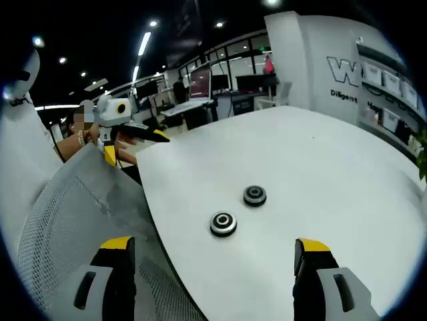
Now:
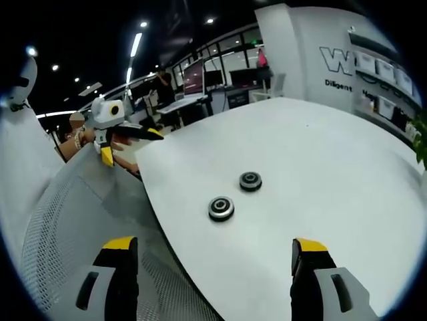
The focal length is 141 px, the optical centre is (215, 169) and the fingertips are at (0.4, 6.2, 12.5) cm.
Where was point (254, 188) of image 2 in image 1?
[258, 204]
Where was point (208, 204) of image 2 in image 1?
[210, 218]
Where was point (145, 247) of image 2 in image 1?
[143, 253]
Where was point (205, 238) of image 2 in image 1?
[205, 254]
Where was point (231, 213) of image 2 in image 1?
[233, 228]
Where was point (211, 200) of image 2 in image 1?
[214, 214]
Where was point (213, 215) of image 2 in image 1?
[215, 230]
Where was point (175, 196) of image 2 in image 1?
[176, 204]
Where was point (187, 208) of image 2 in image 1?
[187, 220]
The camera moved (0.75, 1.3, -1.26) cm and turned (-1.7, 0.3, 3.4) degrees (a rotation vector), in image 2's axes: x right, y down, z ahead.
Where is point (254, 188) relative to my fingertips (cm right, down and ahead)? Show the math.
Same point in image 1: (258, 204)
Lens distortion: small
Without the rotation = (258, 204) rotated by (1.7, -0.3, -3.4) degrees = (259, 197)
Parallax in y = 197 - 188 = 9 px, too small to triangulate
Estimated depth: about 25.3 cm
Right of the camera: about 7.2 cm
Down from the camera: about 3.6 cm
Offset = (right, down, depth) - fingertips = (7.2, 3.6, 25.3) - (0.4, 6.2, 12.5) = (6.8, -2.6, 12.8) cm
Between the fingers? no
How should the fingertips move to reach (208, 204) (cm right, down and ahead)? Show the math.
Same point in image 1: (210, 218)
Lens distortion: small
Without the rotation = (210, 218) rotated by (1.7, -0.3, -3.4) degrees = (212, 214)
Parallax in y = 214 - 204 = 10 px
Pixels from centre = 214 - 169 = 45 px
Depth = (focal length * move down - pixels from centre * move ahead) / parallax = (141 * 1.3 - 45 * (-1.26)) / 10 = (183.3 - (-56.7)) / 10 = 240 / 10 = 24.0 cm
Right of the camera = (x - centre x) * depth / focal length = (208 - 215) * 24.0 / 141 = -1.2 cm
Down from the camera = (y - centre y) * depth / focal length = (204 - 169) * 24.0 / 141 = 6.0 cm
Offset = (right, down, depth) - fingertips = (-1.2, 6.0, 24.0) - (0.4, 6.2, 12.5) = (-1.6, -0.2, 11.5) cm
Between the fingers? no
